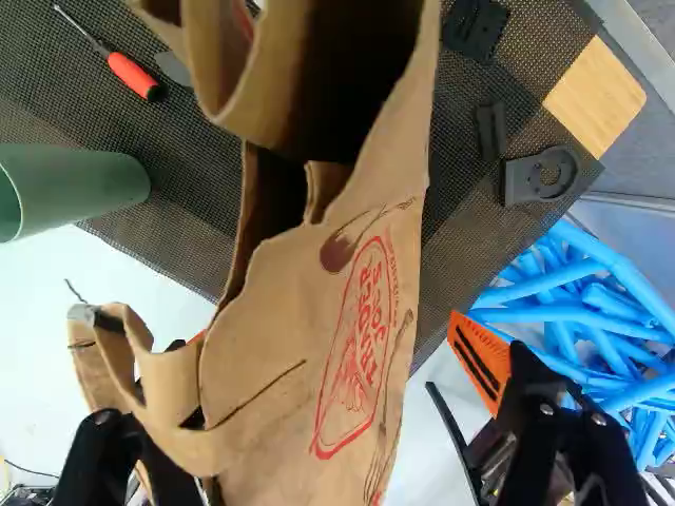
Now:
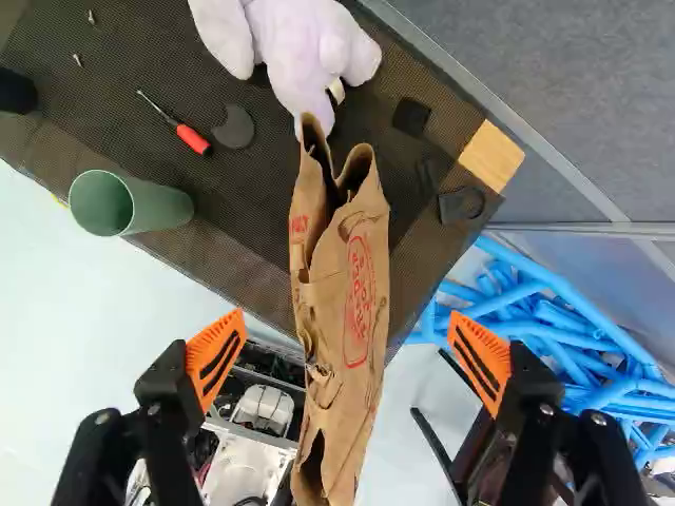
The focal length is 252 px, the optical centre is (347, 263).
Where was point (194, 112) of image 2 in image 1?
[128, 32]
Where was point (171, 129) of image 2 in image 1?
[102, 60]
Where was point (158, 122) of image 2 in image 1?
[85, 52]
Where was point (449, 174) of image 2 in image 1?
[527, 126]
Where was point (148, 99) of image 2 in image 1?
[68, 17]
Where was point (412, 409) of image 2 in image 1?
[428, 383]
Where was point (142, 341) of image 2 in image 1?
[152, 307]
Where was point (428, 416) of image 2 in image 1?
[443, 391]
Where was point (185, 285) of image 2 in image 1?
hidden
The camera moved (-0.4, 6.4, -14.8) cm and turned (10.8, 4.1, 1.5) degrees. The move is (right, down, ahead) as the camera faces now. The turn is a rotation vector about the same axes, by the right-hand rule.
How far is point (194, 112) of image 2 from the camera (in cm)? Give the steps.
Match in image 1: (128, 32)
Lens distortion: too large to triangulate
Estimated depth ≈ 46.1 cm
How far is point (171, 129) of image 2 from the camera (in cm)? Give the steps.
Match in image 1: (102, 60)
Lens distortion: too large to triangulate
Estimated depth ≈ 46.3 cm
